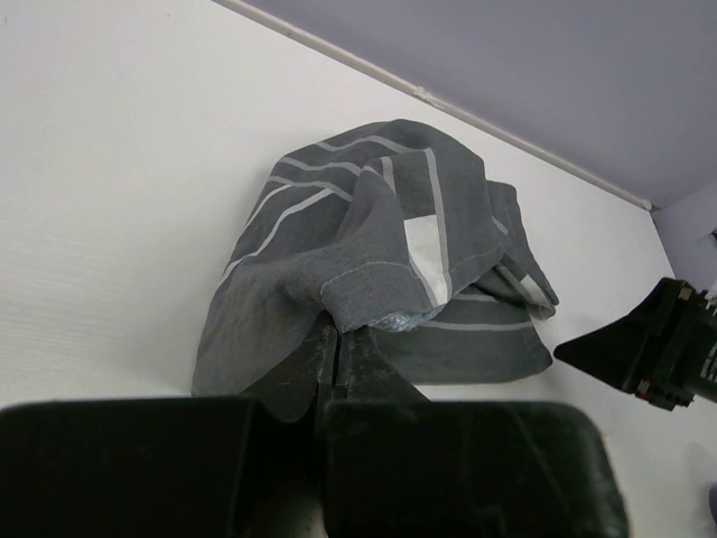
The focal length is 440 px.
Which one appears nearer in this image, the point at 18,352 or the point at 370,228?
the point at 370,228

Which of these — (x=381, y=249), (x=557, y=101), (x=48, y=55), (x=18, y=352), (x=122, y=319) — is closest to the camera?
(x=381, y=249)

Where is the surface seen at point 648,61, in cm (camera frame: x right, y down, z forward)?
(35.6, -26.6, 53.9)

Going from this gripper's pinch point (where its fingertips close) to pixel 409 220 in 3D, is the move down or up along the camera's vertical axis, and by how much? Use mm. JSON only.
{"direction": "up", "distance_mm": 49}

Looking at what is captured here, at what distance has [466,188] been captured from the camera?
302 mm

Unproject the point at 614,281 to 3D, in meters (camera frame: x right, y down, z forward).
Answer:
(0.351, 0.009, 0.604)

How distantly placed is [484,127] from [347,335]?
0.558m

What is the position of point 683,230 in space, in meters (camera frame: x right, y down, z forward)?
(0.577, -0.081, 0.776)

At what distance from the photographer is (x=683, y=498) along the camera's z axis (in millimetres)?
474

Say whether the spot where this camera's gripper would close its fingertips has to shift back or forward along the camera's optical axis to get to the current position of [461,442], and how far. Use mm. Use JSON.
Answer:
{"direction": "back", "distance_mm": 117}

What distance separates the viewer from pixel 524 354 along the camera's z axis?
43.4 cm

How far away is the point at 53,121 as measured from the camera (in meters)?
0.298

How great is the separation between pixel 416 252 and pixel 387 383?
0.177m

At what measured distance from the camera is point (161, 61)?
14.47 inches

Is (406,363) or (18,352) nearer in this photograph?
(18,352)

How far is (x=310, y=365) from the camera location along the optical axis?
98 millimetres

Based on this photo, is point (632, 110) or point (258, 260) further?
point (632, 110)

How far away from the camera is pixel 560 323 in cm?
49.6

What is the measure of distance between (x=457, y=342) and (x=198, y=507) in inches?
14.93

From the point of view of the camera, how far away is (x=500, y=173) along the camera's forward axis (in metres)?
0.567

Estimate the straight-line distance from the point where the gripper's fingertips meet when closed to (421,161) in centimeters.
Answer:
16.8

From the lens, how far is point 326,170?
1.037 feet

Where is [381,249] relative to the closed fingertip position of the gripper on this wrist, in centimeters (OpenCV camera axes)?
(1.3, -2.6, 1.7)

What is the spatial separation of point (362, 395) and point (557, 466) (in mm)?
53

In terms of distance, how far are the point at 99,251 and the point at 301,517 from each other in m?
0.267

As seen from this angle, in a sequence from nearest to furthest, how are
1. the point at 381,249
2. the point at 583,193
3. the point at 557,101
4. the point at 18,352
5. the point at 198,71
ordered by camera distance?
the point at 381,249 < the point at 18,352 < the point at 198,71 < the point at 557,101 < the point at 583,193

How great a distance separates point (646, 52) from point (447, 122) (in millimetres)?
253
